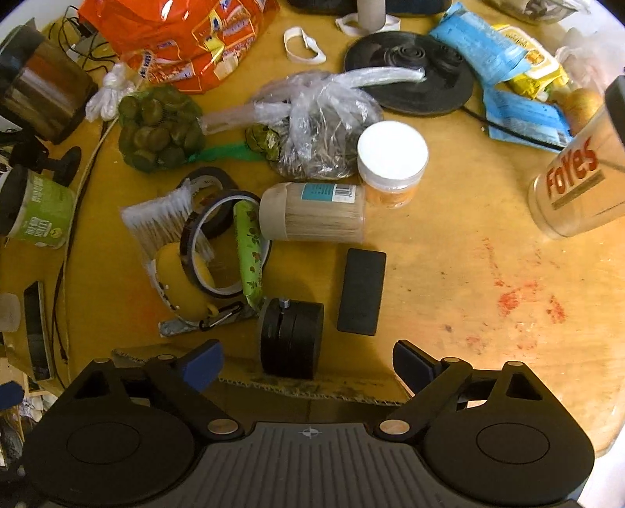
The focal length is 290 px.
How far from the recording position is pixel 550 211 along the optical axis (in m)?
0.20

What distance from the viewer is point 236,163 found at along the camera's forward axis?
11.25 inches

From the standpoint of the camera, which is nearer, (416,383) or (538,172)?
(416,383)

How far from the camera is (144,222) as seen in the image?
23.0 cm

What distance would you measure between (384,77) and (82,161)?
457mm

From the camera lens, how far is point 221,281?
27.0cm

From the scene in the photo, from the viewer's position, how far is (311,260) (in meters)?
0.26

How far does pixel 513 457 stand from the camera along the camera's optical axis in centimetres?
3.9

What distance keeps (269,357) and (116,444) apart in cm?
15.7

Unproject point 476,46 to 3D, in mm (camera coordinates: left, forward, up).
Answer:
(-196, 222, 265)

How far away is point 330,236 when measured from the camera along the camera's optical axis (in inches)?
8.88

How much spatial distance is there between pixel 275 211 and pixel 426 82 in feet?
0.70

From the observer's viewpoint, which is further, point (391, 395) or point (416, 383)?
point (391, 395)

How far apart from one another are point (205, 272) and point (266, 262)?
0.06 m

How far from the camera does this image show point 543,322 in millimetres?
214

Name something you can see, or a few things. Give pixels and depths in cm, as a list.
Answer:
- green wrapped stick [247, 250]: 23.0 cm
- toothpick jar [312, 211]: 21.6 cm
- black caster wheel [291, 338]: 19.4 cm
- black rectangular block [361, 291]: 23.3 cm
- white-lidded jar [392, 160]: 19.7 cm

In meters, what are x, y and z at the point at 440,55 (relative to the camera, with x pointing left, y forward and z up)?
(-0.141, 0.229, 0.235)

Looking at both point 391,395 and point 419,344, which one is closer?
point 391,395
